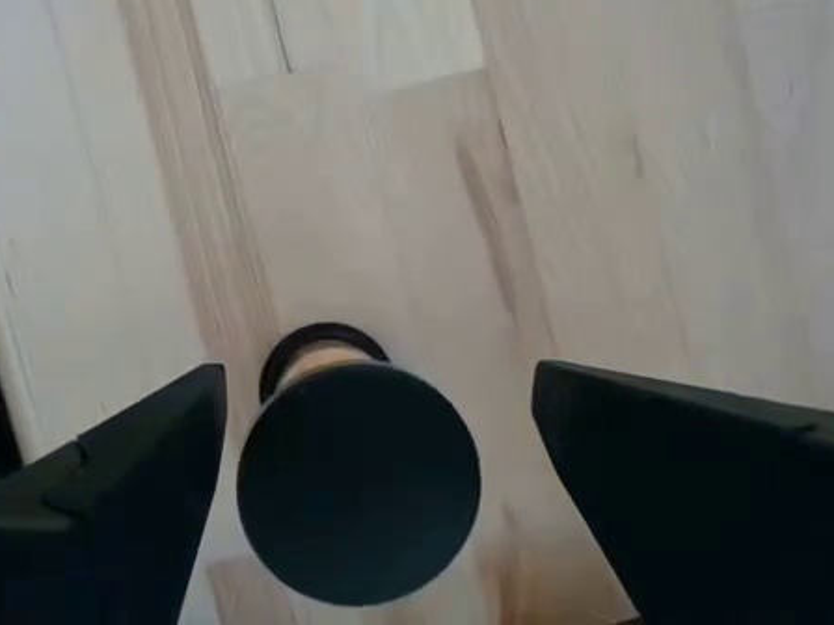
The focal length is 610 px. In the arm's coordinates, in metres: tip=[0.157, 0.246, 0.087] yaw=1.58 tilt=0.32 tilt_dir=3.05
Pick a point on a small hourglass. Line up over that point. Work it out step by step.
Small hourglass: at (358, 477)
Going straight down, the gripper lands at: (390, 391)
Offset right in the image ~ -0.005 m
Offset up in the image ~ -0.016 m
Image right, in the arm's axes = (cos(yaw), sin(yaw)) = (cos(1.58), sin(1.58)) = (-0.009, 1.000)
Image up, in the arm's axes = (-sin(yaw), cos(yaw)) = (-1.000, -0.009)
Move = offset right * image right + offset up * image up = -0.005 * (-0.009, 1.000) + (-0.016) * (-1.000, -0.009) = (0.016, -0.005) m
Target = tip + move = (0.157, 0.246) + (0.016, -0.005) = (0.173, 0.241) m
Length of the move = sqrt(0.016**2 + (-0.005)**2) = 0.017 m
Lined up already (within 0.02 m)? 0.017 < 0.02, so yes
